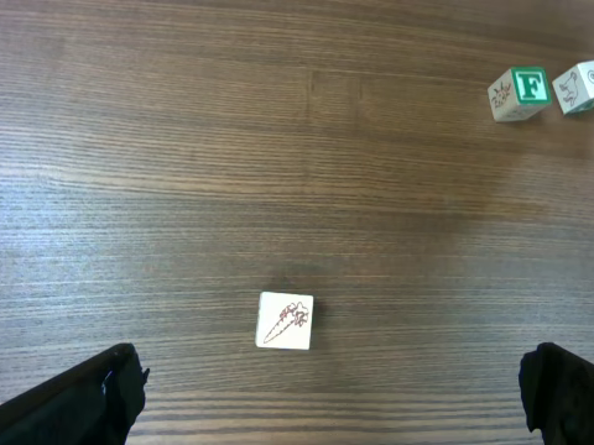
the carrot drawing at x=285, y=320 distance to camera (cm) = 22.3
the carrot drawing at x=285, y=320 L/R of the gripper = left
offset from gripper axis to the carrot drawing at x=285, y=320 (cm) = left by 2.9 and down by 7.4
